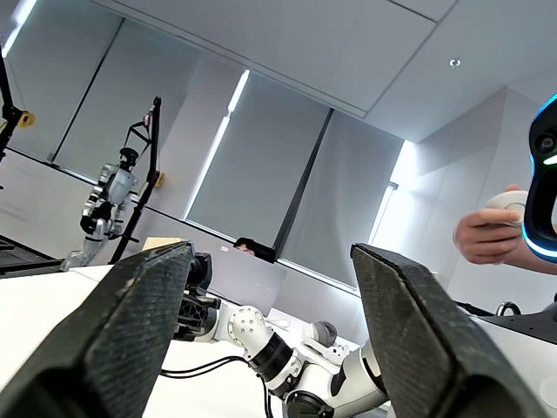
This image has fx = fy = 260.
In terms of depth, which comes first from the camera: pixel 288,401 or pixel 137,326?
Should be pixel 137,326.
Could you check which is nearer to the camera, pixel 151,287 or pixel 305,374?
Pixel 151,287 is closer to the camera.
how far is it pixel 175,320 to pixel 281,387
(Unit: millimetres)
I get 350 millimetres.
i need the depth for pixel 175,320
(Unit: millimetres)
Depth: 87 millimetres.
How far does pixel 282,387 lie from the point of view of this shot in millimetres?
375 millimetres from the camera.
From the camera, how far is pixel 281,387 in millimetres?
The camera is 375 millimetres from pixel 281,387.
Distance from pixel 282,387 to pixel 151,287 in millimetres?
Straight line: 372 millimetres.
